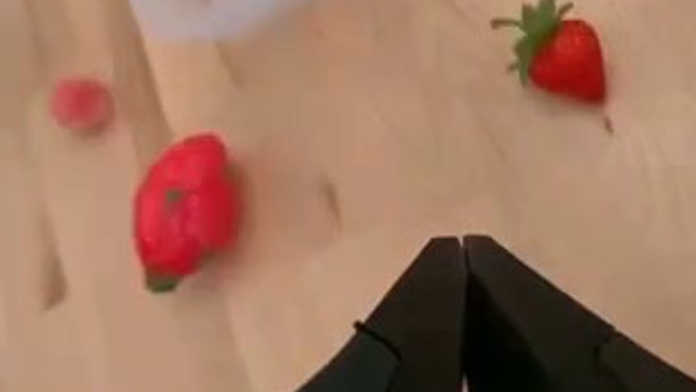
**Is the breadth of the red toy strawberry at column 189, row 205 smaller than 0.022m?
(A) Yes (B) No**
(B)

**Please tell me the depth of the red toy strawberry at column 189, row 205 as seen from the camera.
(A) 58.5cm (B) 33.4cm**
(B)

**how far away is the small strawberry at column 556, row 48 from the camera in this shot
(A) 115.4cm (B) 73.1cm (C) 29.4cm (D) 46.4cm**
(C)

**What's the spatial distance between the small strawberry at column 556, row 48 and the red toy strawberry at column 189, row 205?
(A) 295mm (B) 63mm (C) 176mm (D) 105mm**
(C)

